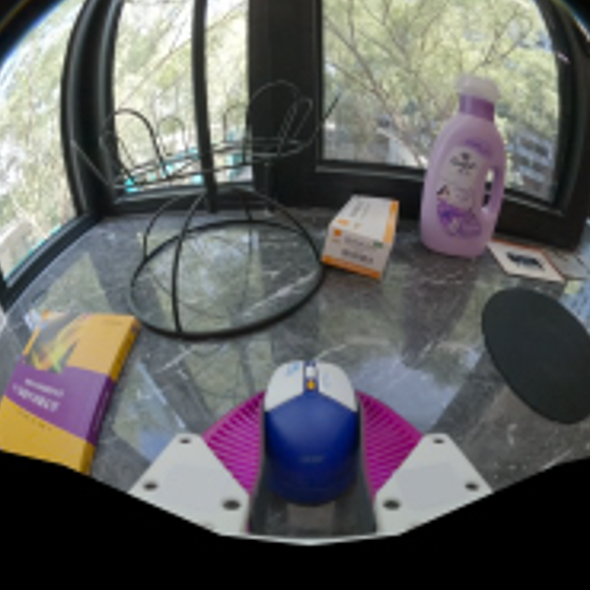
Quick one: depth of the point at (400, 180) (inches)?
16.1in
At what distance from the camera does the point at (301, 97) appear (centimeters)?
34.9cm
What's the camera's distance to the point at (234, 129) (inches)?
16.8in
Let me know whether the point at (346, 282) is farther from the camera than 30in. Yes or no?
no
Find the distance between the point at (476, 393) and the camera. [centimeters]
19.1cm
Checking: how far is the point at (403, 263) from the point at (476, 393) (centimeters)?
20.6cm
